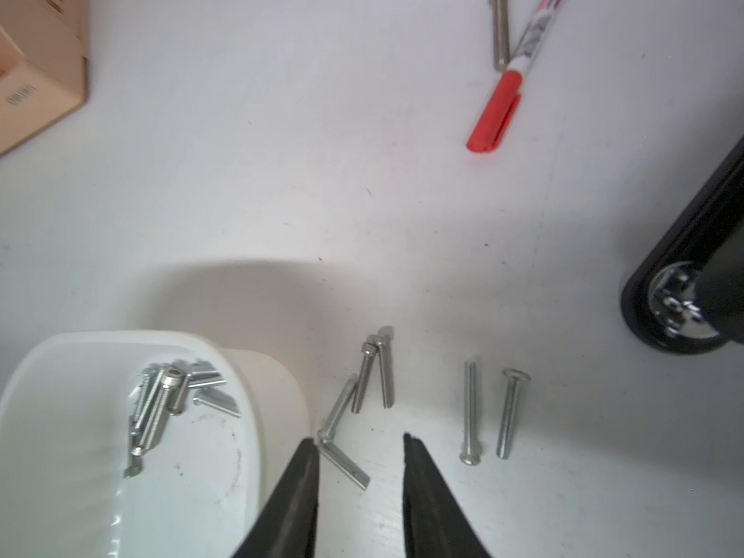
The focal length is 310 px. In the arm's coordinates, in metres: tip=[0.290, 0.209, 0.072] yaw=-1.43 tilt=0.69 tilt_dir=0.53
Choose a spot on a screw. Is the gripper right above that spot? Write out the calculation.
Screw: pixel (470, 456)
Going straight down, the gripper lands at: (394, 407)
Error right in the image ≈ 0.035 m
Error up in the image ≈ -0.017 m
Image right, in the arm's axes = (cos(yaw), sin(yaw)) = (cos(-1.43), sin(-1.43)) = (0.140, -0.990)
Image up, in the arm's axes = (-sin(yaw), cos(yaw)) = (0.990, 0.140)
Move = error right × image right + error up × image up = 0.035 × (0.140, -0.990) + (-0.017) × (0.990, 0.140) = (-0.012, -0.037) m
Target = tip + move = (0.290, 0.209) + (-0.012, -0.037) = (0.278, 0.172) m
Length of the move = √((-0.012)² + (-0.037)²) = 0.039 m
Lined up (within 0.02 m)? 0.039 ≥ 0.02, so no
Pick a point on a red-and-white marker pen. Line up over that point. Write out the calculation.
Red-and-white marker pen: pixel (495, 119)
Going straight down, the gripper lands at: (394, 407)
Error right in the image ≈ 0.056 m
Error up in the image ≈ 0.136 m
Image right, in the arm's axes = (cos(yaw), sin(yaw)) = (cos(-1.43), sin(-1.43)) = (0.140, -0.990)
Image up, in the arm's axes = (-sin(yaw), cos(yaw)) = (0.990, 0.140)
Move = error right × image right + error up × image up = 0.056 × (0.140, -0.990) + 0.136 × (0.990, 0.140) = (0.142, -0.036) m
Target = tip + move = (0.290, 0.209) + (0.142, -0.036) = (0.432, 0.173) m
Length of the move = √(0.142² + (-0.036)²) = 0.146 m
Already lined up (within 0.02 m)? 0.146 ≥ 0.02, so no
